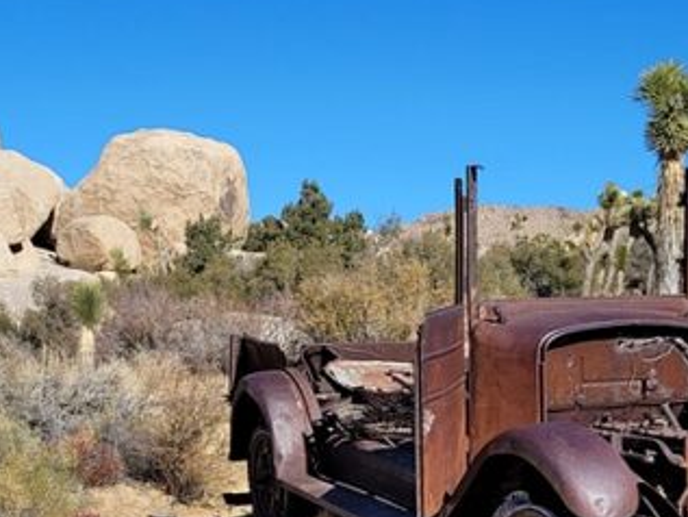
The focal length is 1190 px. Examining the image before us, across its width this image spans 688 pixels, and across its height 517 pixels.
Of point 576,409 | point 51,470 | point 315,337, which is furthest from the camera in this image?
point 315,337

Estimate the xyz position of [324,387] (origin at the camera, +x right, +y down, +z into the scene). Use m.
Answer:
(-0.15, 1.01, 9.23)

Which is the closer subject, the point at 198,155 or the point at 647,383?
the point at 647,383

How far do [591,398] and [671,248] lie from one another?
13.8 metres

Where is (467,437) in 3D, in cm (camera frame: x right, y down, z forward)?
(68, 98, 645)

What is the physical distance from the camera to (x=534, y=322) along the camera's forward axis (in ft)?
20.9

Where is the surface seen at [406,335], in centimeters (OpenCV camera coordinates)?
(102, 126, 1917)

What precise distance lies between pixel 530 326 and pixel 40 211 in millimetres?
32004

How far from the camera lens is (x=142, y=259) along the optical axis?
35777 millimetres

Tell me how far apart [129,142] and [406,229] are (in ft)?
107

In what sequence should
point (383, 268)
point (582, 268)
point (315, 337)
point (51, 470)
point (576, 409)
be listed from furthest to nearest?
1. point (582, 268)
2. point (383, 268)
3. point (315, 337)
4. point (51, 470)
5. point (576, 409)

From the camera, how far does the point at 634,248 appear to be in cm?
2912

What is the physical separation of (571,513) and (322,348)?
4367 millimetres

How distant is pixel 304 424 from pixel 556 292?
88.1 feet

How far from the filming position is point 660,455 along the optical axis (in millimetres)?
5967

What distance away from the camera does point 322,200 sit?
37.9 meters

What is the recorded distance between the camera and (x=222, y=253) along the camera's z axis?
31.8 metres

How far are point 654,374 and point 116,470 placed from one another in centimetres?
654

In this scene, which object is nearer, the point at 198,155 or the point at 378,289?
the point at 378,289

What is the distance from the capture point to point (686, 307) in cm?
682

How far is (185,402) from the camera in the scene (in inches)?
470

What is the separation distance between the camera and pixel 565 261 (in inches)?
1447

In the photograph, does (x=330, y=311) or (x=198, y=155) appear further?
(x=198, y=155)
